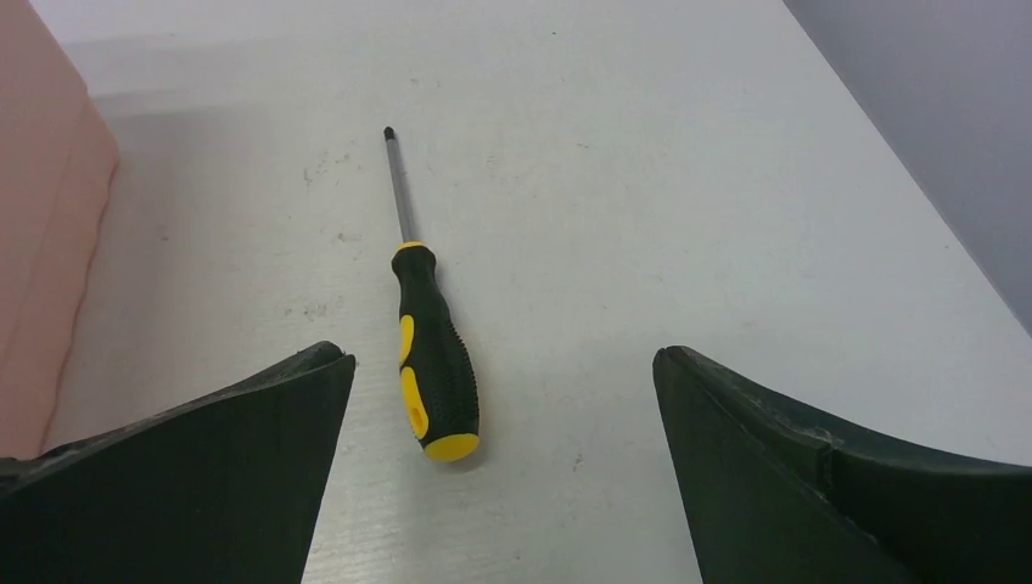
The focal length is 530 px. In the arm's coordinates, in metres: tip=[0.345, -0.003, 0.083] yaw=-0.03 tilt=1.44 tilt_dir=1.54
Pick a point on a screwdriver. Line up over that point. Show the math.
Screwdriver: at (438, 382)
Spot straight below the gripper: (505, 441)
Error right in the picture: about -0.025 m
Error up in the picture: about 0.014 m
Picture right, in the arm's axes = (cos(yaw), sin(yaw)) = (cos(-0.03), sin(-0.03)) = (1.000, -0.030)
Picture up, in the arm's axes = (-sin(yaw), cos(yaw)) = (0.030, 1.000)
Move = error right * picture right + error up * picture up = -0.025 * (1.000, -0.030) + 0.014 * (0.030, 1.000) = (-0.025, 0.015) m
Goal = tip + move = (0.345, -0.003) + (-0.025, 0.015) = (0.320, 0.012) m
Distance to move = sqrt((-0.025)^2 + 0.015^2) = 0.029 m
Lined up before the move (within 0.02 m)? 0.029 >= 0.02, so no
